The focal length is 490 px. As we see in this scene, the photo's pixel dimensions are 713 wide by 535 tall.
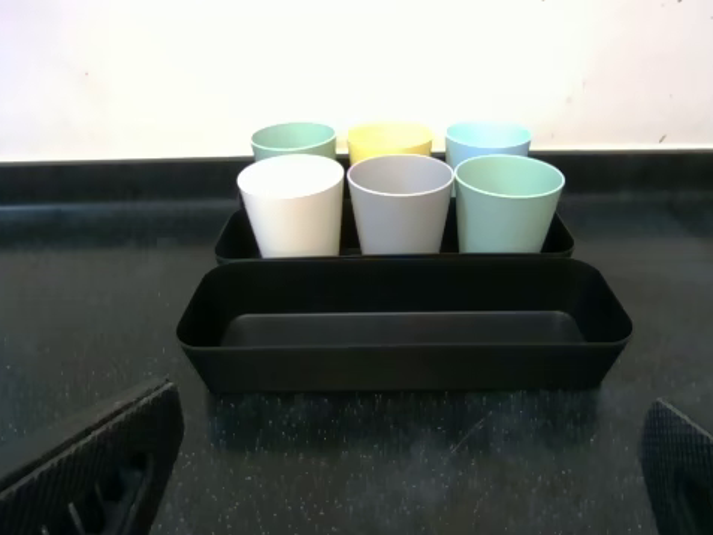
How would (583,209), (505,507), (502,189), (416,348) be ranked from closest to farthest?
(505,507), (416,348), (502,189), (583,209)

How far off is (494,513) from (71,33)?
0.508 m

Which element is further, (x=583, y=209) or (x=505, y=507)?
(x=583, y=209)

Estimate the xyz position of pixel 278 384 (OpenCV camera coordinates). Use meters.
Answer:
(-0.045, 0.069, 0.286)

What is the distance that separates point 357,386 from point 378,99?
289 millimetres

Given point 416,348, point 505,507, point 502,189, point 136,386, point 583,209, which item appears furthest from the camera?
point 583,209

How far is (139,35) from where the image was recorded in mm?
443

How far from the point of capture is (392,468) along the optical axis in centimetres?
24.8

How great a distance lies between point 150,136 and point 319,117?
0.559 ft

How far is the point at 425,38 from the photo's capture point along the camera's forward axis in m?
0.430

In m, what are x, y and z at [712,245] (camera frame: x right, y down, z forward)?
(0.318, -0.019, 0.410)

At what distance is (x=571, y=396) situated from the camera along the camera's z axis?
0.914 feet

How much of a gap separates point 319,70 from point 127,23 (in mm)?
172

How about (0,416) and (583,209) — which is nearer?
(0,416)

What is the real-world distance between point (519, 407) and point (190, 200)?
0.395 meters

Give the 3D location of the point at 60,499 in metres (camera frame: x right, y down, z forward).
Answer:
(-0.041, 0.033, 0.070)

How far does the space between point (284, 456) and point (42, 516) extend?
0.666 feet

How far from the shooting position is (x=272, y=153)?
39.6cm

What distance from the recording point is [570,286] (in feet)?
1.056

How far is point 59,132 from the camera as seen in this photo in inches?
19.50

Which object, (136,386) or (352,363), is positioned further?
(136,386)

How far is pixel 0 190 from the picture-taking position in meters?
0.521

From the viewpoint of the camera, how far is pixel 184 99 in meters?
0.470
